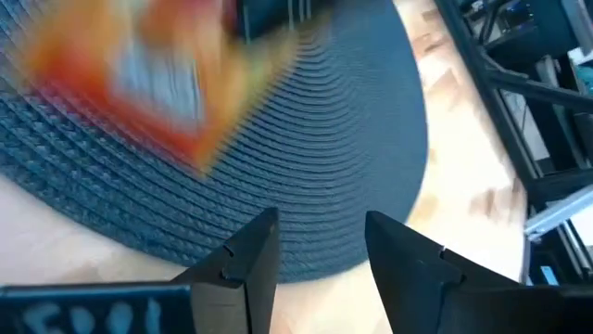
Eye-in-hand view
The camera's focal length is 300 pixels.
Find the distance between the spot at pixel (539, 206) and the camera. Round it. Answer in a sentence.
I'd say 51 cm.
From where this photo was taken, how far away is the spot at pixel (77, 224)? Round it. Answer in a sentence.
Its depth is about 10 cm.
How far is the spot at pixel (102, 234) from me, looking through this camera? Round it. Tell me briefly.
11 cm or so.
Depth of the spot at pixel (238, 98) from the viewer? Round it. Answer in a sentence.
I'd estimate 16 cm.
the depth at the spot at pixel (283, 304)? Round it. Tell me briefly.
Maybe 15 cm.
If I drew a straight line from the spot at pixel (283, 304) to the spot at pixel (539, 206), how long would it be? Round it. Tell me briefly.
Best guess: 56 cm.
